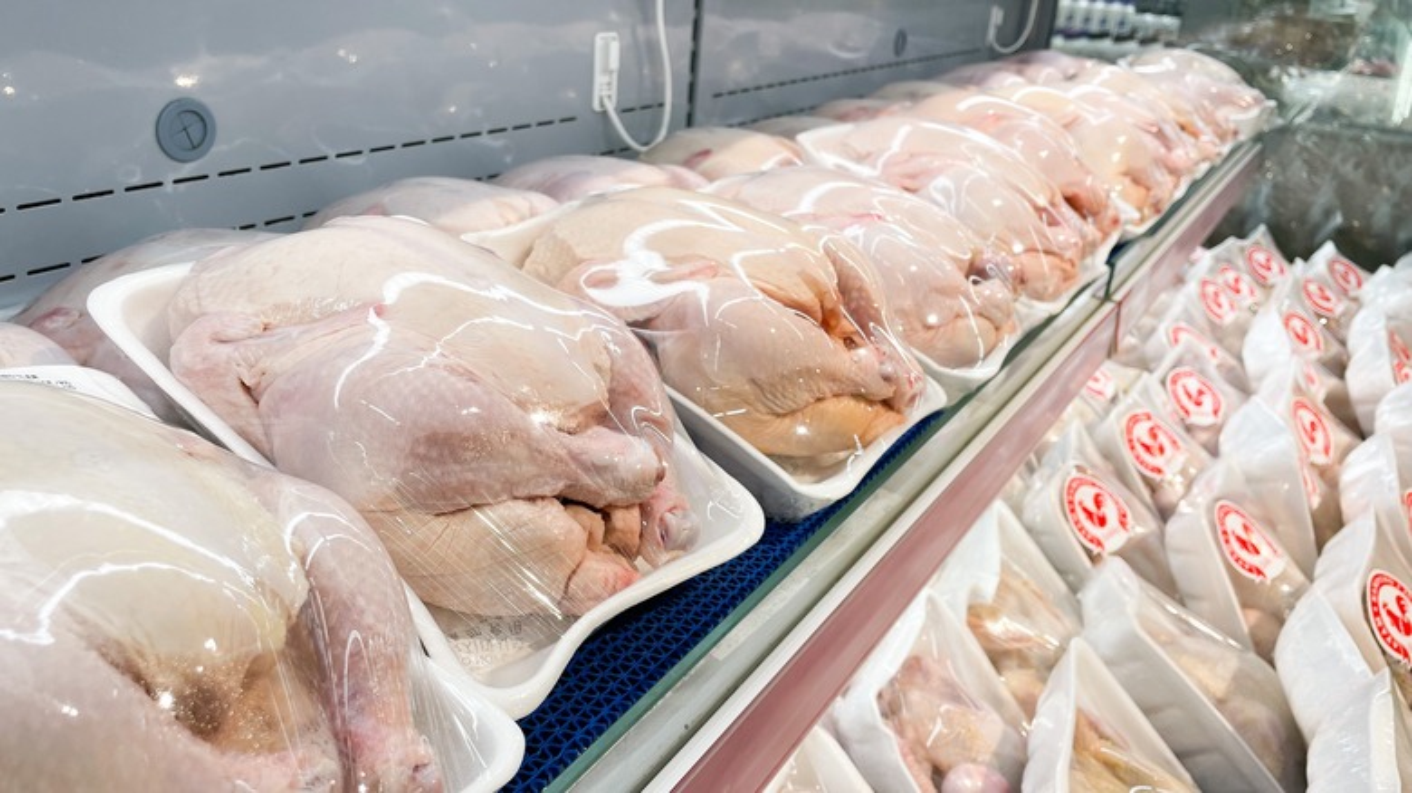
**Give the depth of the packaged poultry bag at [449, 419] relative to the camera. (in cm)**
51.5 centimeters

